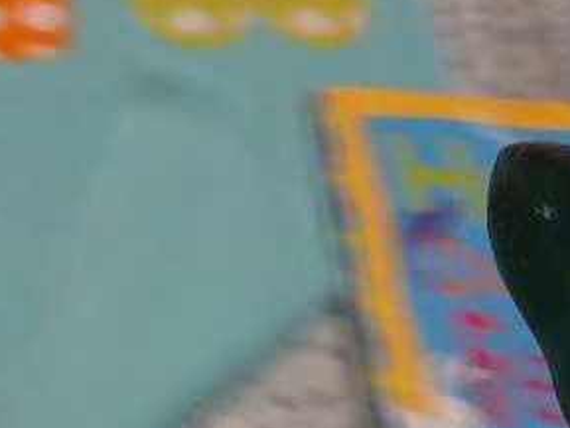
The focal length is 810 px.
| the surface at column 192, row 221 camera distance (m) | 0.316 |
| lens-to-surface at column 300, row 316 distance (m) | 0.309 |
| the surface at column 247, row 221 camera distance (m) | 0.322 |
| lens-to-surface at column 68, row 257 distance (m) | 0.296 |
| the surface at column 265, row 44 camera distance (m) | 0.378 |
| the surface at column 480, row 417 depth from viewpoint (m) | 0.302 |
